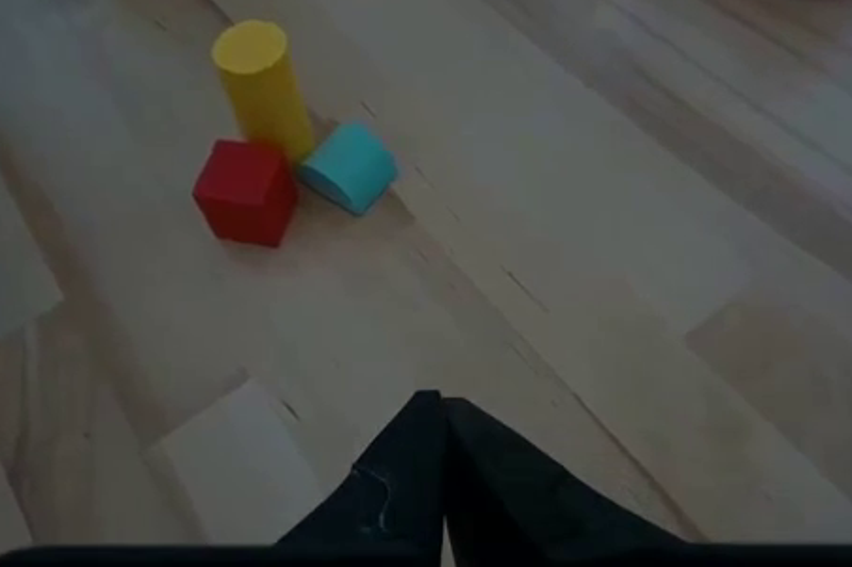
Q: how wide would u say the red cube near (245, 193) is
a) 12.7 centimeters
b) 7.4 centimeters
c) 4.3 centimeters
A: c)
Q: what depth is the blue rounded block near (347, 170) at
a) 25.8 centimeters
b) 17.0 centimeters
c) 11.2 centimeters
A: a)
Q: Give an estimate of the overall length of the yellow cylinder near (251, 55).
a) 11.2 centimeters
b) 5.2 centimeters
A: b)
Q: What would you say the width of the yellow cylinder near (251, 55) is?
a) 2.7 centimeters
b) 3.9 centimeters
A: a)
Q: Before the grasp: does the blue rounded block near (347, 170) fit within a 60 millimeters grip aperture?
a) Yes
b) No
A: a)
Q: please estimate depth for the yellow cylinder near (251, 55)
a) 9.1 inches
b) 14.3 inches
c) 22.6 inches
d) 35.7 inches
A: a)
